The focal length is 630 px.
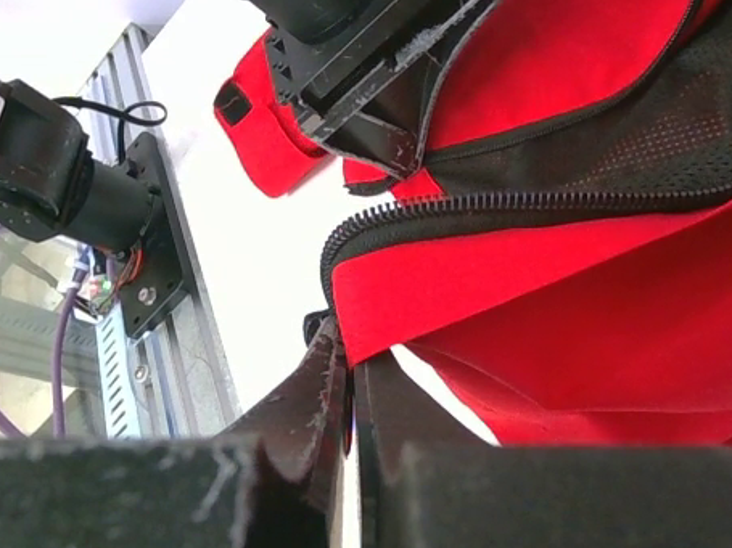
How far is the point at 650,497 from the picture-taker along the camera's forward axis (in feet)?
0.108

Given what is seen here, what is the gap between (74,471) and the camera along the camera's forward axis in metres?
0.033

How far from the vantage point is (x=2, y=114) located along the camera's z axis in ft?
1.251

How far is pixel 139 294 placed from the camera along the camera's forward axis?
18.09 inches

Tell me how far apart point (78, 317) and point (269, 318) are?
0.802ft

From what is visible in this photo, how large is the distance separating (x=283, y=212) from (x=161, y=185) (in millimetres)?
152

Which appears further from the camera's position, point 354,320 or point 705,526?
point 354,320

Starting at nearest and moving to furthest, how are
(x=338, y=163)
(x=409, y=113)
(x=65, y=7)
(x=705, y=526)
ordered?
1. (x=705, y=526)
2. (x=409, y=113)
3. (x=338, y=163)
4. (x=65, y=7)

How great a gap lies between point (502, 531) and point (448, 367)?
0.112m

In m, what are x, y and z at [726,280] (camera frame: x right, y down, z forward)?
(0.084, 0.001, 0.146)

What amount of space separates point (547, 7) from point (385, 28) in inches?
4.16

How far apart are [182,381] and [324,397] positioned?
13.17 inches

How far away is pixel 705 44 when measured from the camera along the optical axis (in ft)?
0.802

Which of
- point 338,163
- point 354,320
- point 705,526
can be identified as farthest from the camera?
point 338,163

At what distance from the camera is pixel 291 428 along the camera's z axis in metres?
0.083

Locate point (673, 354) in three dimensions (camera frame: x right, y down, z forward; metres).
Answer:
(0.072, 0.019, 0.146)

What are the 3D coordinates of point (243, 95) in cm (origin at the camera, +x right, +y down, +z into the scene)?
(-8.6, -12.5, 43.4)

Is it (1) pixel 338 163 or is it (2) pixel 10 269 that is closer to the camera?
(1) pixel 338 163

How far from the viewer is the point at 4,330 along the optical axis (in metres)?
0.622

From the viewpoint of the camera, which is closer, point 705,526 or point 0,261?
point 705,526

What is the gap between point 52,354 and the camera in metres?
0.507

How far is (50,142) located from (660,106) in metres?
0.362

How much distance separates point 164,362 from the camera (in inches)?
16.77
